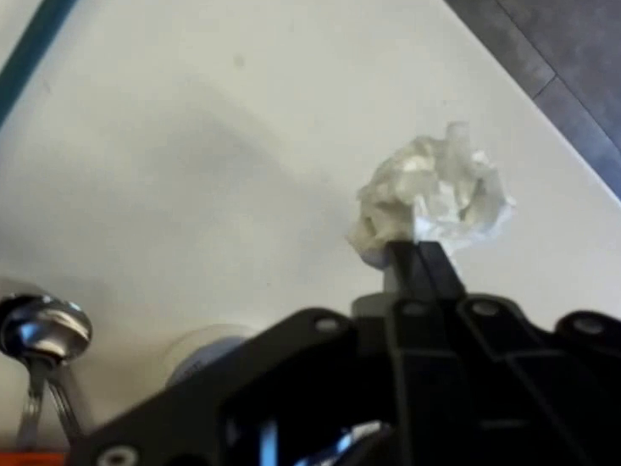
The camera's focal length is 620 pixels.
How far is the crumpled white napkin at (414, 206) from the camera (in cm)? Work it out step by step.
Physical span ≈ 4.5 cm
Edge pixels: (349, 240), (493, 166)
Apparent span = √((493 − 349)² + (240 − 166)²) = 162 px
Depth = focal length × physical span ÷ apparent span = 620 × 4.5 ÷ 162 = 17.2 cm
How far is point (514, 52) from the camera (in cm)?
113.9
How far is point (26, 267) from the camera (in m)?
0.26
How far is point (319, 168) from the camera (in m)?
0.27
